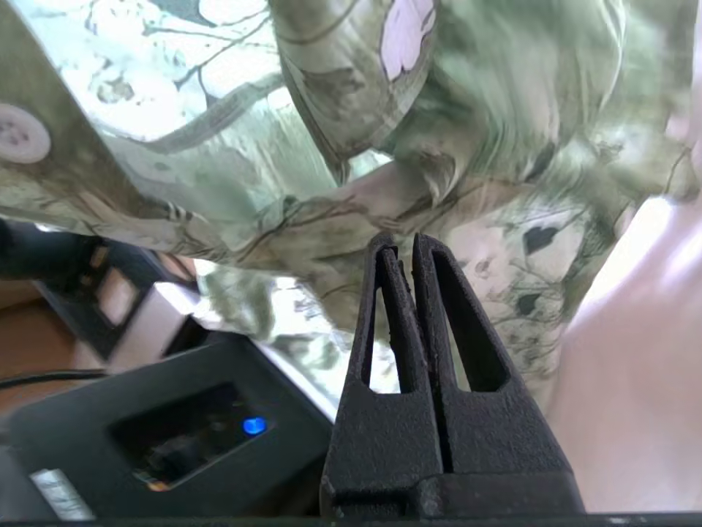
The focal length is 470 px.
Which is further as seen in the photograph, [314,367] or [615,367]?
[314,367]

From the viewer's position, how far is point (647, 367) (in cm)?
29.0

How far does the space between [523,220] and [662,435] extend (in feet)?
0.56

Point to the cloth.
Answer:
(270,110)

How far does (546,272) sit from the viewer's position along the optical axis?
278 millimetres

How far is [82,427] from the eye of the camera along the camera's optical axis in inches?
12.47

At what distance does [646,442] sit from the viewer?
29.7cm

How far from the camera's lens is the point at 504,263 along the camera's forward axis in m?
0.28

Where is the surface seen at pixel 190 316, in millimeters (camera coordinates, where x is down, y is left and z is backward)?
(58, 174, -518)

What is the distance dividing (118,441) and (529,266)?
11.71 inches

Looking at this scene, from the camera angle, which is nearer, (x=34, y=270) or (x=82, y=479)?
(x=82, y=479)

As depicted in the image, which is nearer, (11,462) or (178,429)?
(11,462)

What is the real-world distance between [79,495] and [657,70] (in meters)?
0.42

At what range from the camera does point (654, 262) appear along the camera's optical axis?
28.4 cm

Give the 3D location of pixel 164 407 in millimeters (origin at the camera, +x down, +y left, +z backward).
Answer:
(112, 145, -373)

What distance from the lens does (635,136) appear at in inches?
10.65

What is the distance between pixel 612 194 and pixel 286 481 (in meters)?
0.32

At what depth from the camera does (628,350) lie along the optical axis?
0.964 feet
